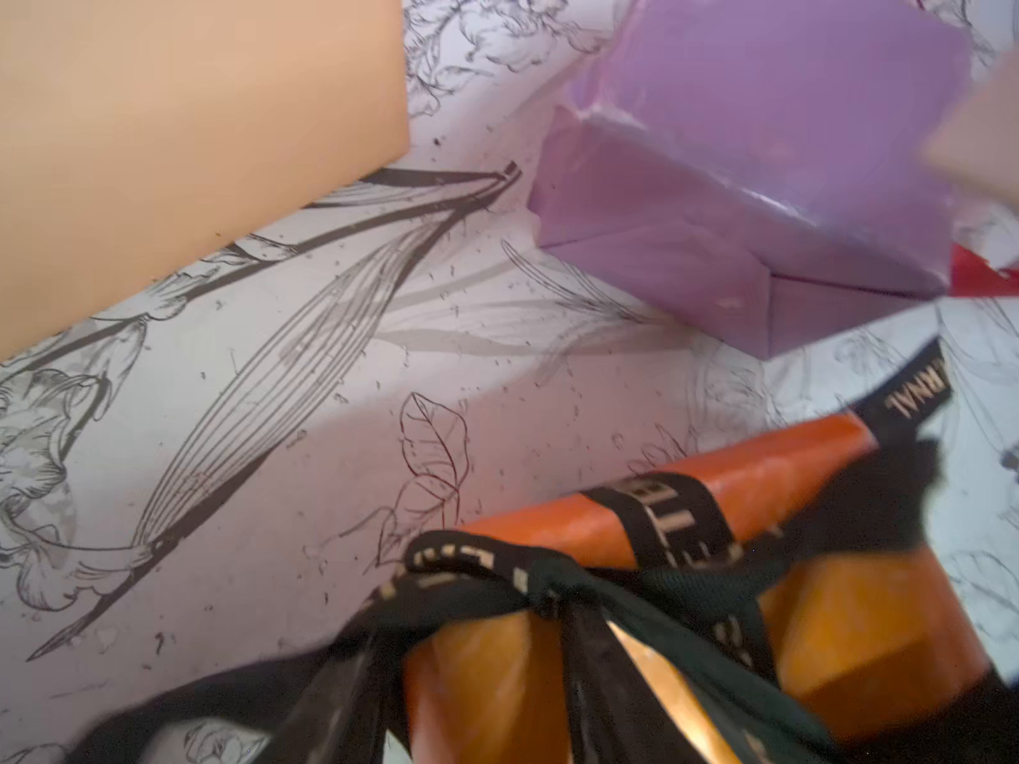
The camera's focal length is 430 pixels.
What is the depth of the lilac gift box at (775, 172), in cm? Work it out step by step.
True size ≈ 14.2 cm
Opposite edges: (542, 150), (949, 190)
Apparent size = √((949 − 542)² + (190 − 150)²) = 409 px
Distance = focal length × true size ÷ apparent size = 430 × 14.2 ÷ 409 = 14.9 cm
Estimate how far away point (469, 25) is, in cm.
25.9
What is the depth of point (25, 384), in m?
0.171
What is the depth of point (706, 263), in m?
0.169
